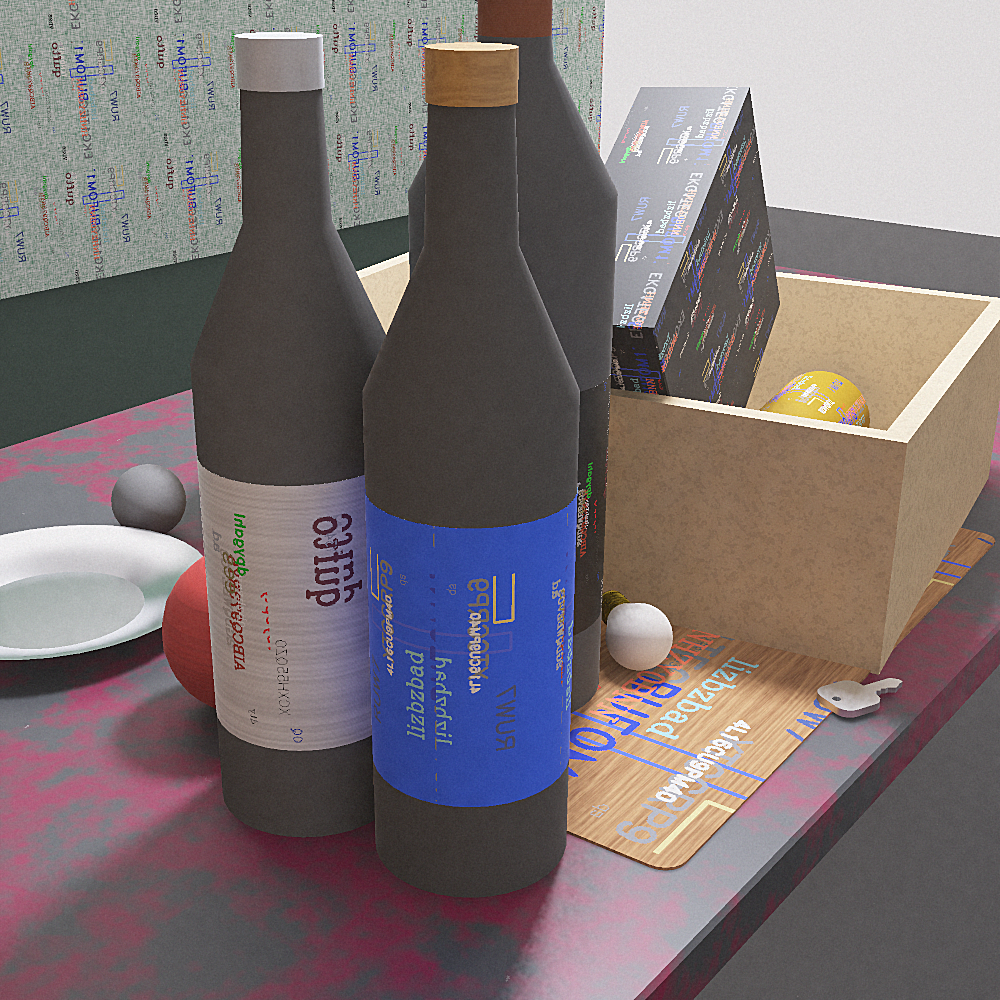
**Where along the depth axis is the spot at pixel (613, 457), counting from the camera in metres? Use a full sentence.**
The camera is separated from the spot at pixel (613, 457) by 0.728 m.

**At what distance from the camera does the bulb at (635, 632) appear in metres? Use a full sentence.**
The bulb at (635, 632) appears at a camera distance of 0.682 m.

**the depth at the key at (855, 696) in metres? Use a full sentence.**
The key at (855, 696) is at a depth of 0.671 m.

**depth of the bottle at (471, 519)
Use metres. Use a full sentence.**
The bottle at (471, 519) lies at roughly 0.480 m from the camera.

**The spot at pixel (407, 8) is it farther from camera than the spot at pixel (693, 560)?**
yep

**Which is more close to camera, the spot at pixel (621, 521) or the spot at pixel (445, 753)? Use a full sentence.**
Measured from the camera, the closer of the spot at pixel (621, 521) and the spot at pixel (445, 753) is the spot at pixel (445, 753).

